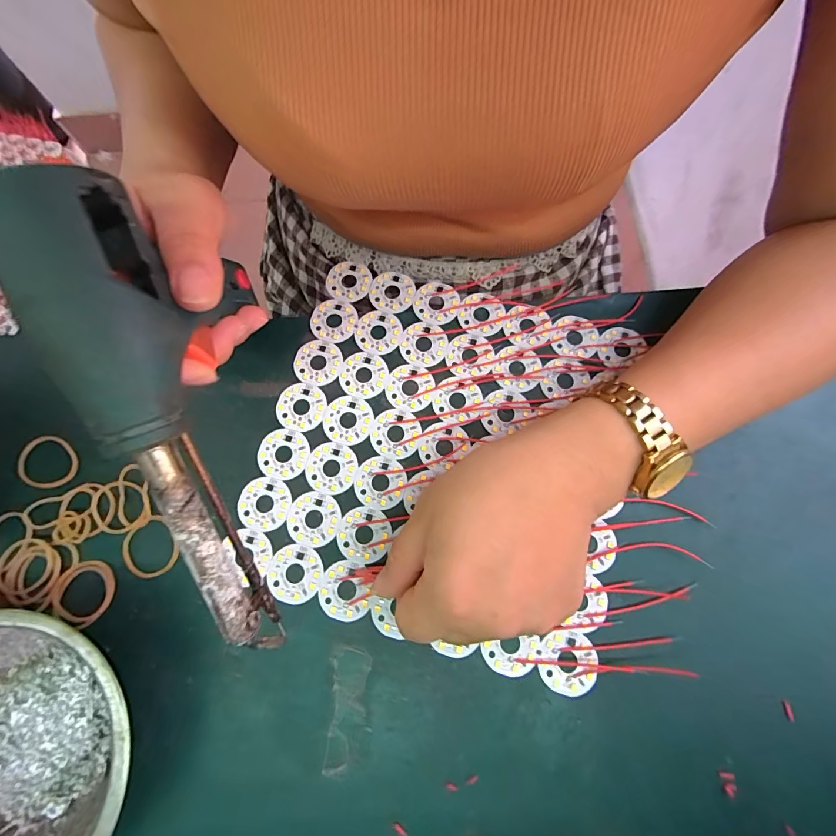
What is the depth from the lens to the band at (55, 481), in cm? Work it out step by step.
Edges: (17, 462), (79, 462)
True size parallel to the image plane ~ 3.8 cm
Size in the image = 79 - 17 = 62 px
Focal length ~ 390 px
Depth = focal length * true size / size in the image = 390 * 3.8 / 62 = 23.9 cm
